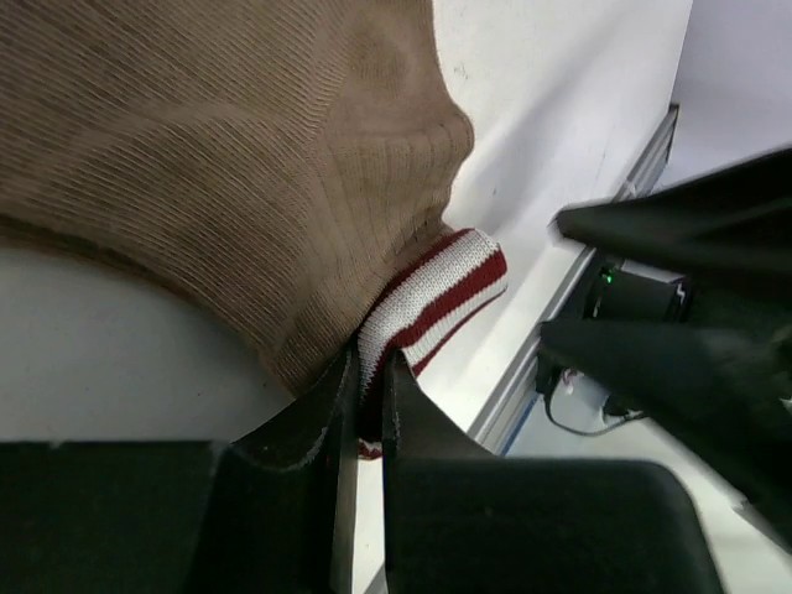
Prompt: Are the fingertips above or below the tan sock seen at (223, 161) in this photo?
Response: below

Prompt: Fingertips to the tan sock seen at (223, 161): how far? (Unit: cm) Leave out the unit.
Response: 8.1

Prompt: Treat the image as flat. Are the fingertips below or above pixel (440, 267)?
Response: below

